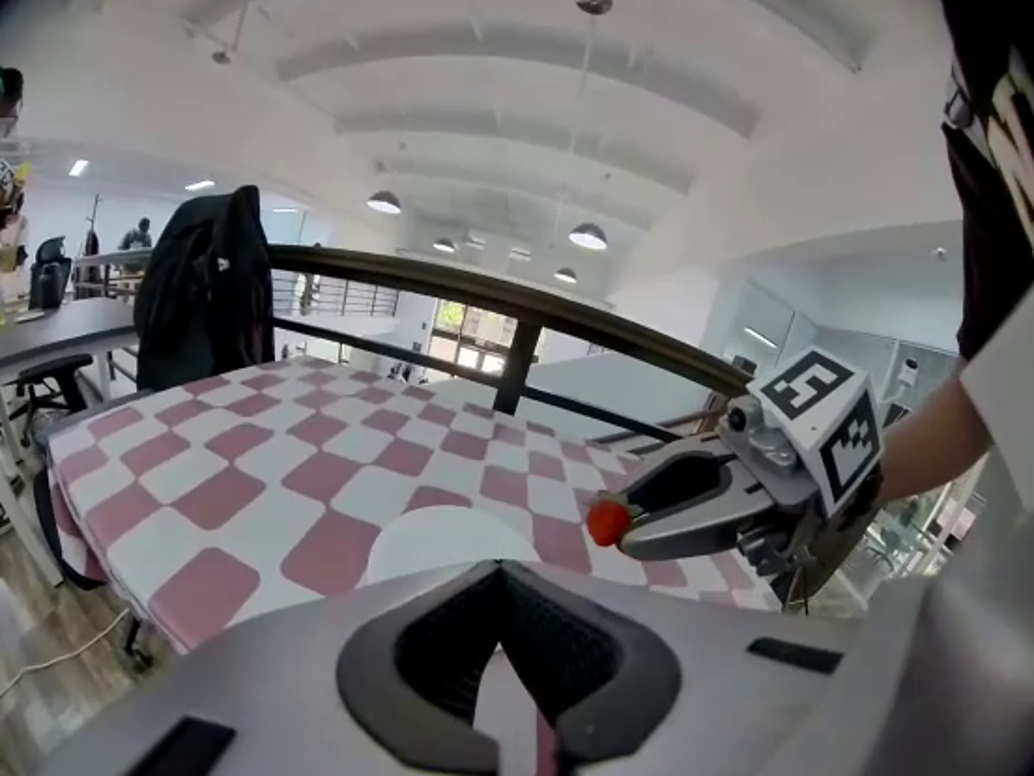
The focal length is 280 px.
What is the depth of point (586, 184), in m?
3.136
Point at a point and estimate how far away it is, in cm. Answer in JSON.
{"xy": [500, 574], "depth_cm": 10.1}
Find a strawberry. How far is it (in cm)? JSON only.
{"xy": [610, 518], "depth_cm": 17.6}
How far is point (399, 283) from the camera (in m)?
0.602
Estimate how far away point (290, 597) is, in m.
0.156
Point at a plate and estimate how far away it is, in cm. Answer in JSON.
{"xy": [445, 545], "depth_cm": 24.5}
